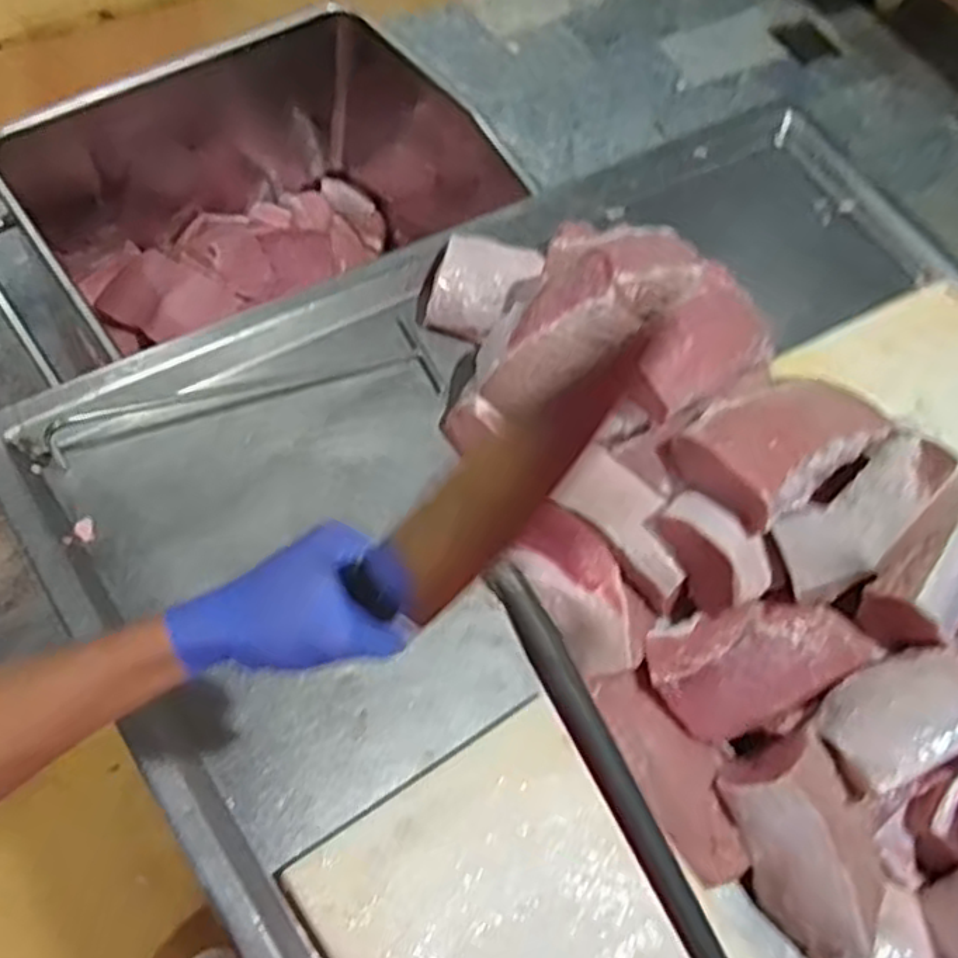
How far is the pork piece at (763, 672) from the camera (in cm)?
79.2
